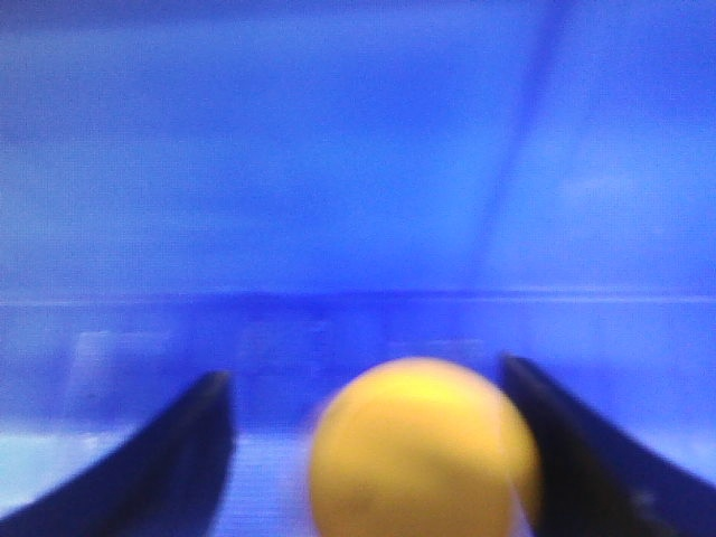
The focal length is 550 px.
[request] From this vantage point, how far off is the spot at (225, 198)? (Unit: cm) Round it. Spell it out.
[reply] Twelve centimetres
[request] distance camera the spot at (88, 145)
(Unit: cm) Round it. Spell it out.
[reply] Ten centimetres
[request] Tell me how far into the scene the spot at (115, 109) sits, measured from the camera. (Unit: cm) Round it. Spell it out.
[reply] Nine centimetres
